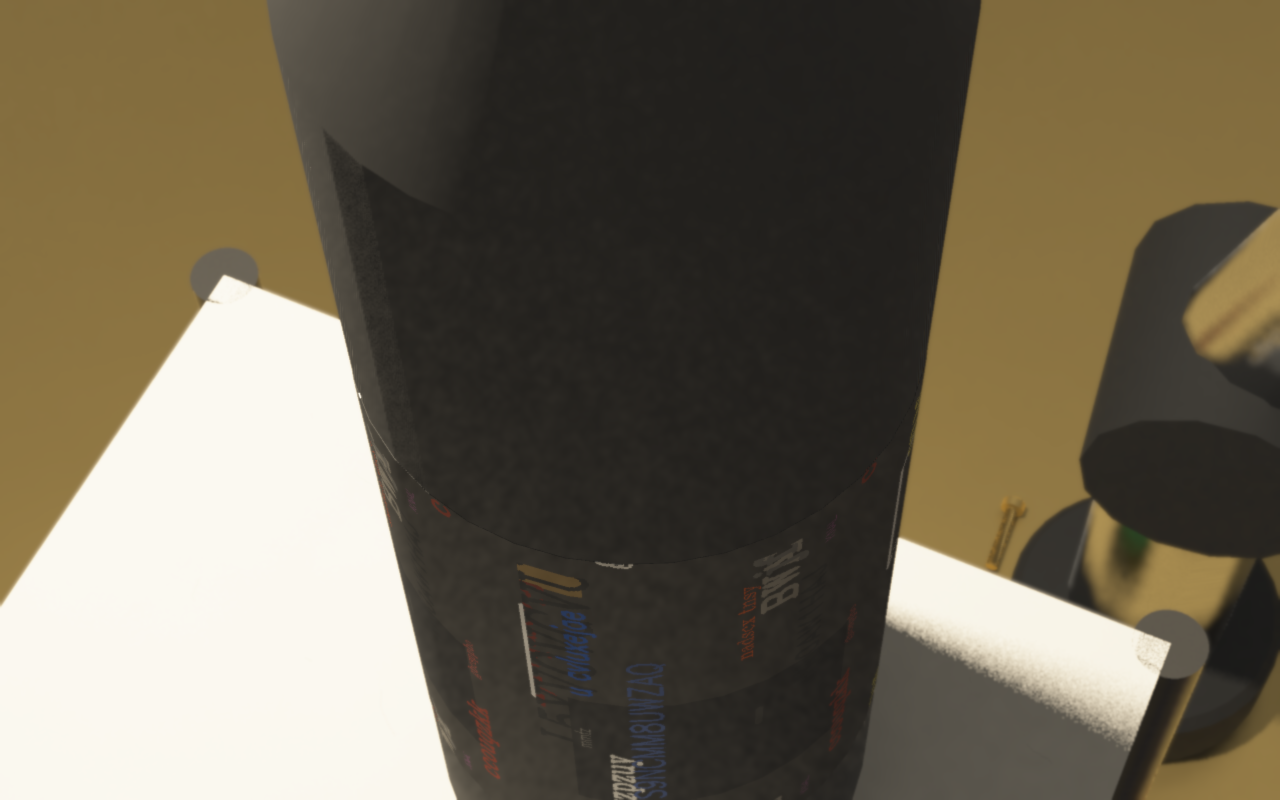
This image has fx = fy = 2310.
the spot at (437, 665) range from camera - 0.40 m
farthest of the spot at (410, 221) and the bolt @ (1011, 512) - The bolt @ (1011, 512)
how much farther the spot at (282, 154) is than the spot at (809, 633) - 0.71 m
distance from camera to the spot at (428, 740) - 0.48 m
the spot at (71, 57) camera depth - 1.11 m
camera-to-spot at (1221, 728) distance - 0.89 m
